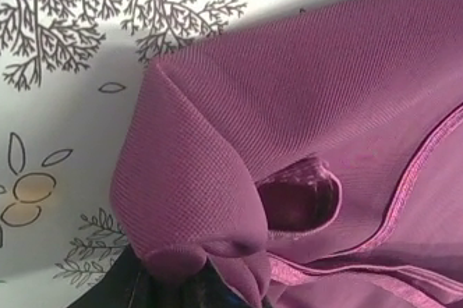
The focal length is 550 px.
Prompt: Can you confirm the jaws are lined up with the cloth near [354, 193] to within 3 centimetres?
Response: Nope.

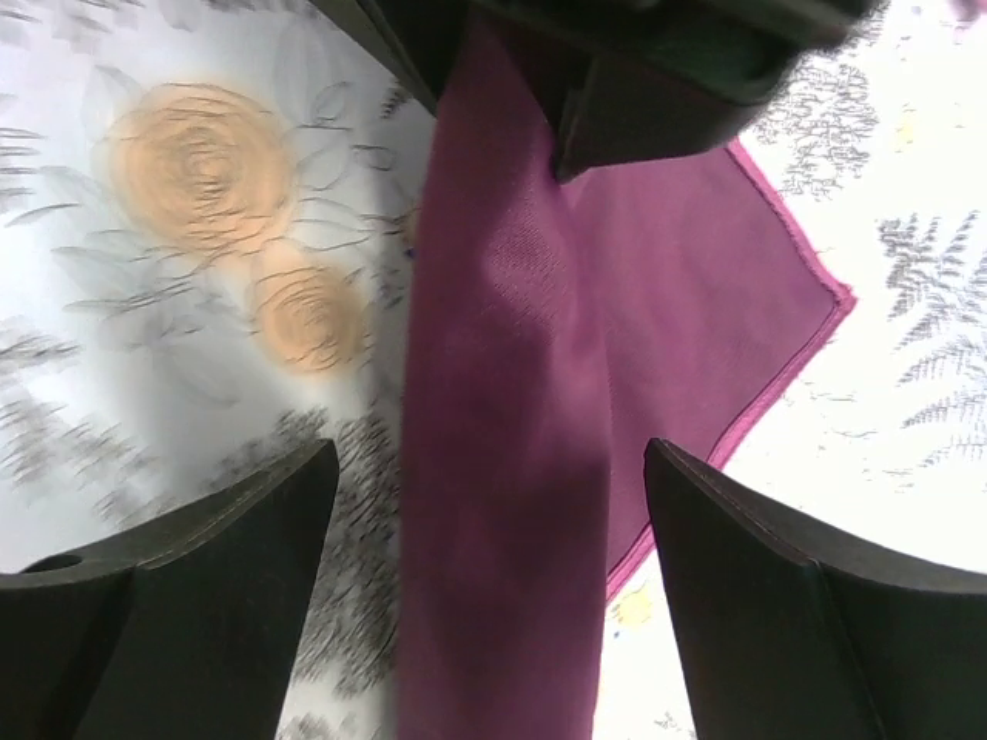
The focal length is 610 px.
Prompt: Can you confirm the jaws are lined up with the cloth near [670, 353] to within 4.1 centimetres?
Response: Nope.

